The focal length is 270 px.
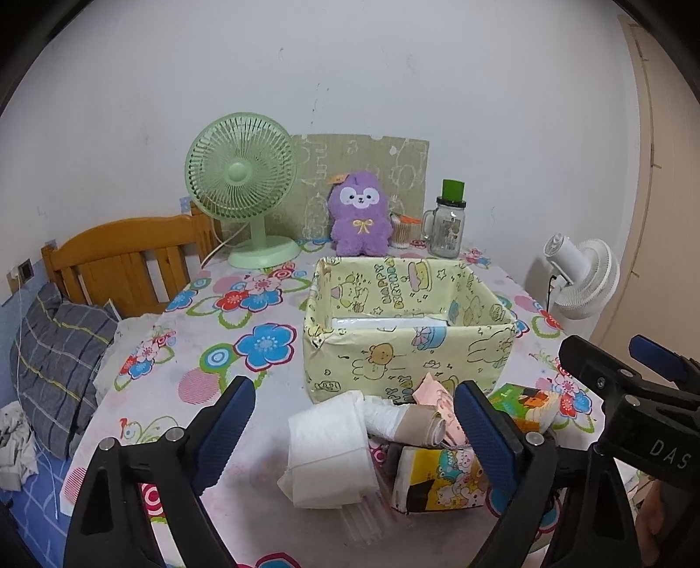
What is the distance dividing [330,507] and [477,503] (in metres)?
0.111

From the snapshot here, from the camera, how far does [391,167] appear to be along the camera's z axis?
0.625 m

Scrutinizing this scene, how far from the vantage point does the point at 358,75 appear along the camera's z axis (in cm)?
48.6

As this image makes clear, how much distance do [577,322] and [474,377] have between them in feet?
3.981

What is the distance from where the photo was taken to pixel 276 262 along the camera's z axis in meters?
0.559

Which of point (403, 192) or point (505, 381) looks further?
point (403, 192)

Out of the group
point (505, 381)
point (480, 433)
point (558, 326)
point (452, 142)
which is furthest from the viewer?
point (452, 142)

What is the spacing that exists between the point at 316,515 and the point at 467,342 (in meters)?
0.192

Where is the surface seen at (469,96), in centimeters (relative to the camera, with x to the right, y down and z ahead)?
(31.7, -56.9, 51.7)

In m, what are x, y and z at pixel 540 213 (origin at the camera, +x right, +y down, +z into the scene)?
(0.625, -0.308, 0.701)

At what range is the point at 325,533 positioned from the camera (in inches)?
5.85

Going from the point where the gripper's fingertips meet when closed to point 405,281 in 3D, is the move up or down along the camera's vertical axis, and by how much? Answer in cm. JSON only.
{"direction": "up", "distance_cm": 6.7}

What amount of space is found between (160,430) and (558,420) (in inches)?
17.33

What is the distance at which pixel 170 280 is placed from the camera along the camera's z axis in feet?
2.277

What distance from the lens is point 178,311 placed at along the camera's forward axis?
0.397 metres

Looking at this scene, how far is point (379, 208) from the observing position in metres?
0.585

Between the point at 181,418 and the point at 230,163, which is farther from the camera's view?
the point at 230,163

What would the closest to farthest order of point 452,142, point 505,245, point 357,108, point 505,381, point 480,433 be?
point 480,433
point 505,381
point 357,108
point 452,142
point 505,245

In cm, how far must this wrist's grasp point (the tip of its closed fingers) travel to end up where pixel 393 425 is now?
9.1

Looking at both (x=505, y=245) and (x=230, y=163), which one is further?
(x=505, y=245)

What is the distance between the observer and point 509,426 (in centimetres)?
7.3

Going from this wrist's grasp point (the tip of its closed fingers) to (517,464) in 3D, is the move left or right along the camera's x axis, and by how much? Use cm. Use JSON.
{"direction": "right", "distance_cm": 4.9}

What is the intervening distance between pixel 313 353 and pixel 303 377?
0.097m

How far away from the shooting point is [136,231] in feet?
1.951

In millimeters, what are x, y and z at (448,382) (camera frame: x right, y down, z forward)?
(94, 76, 246)

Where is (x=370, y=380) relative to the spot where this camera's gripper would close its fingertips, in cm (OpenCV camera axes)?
(1.6, 3.2, 10.4)

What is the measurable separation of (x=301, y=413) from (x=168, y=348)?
9.71 inches
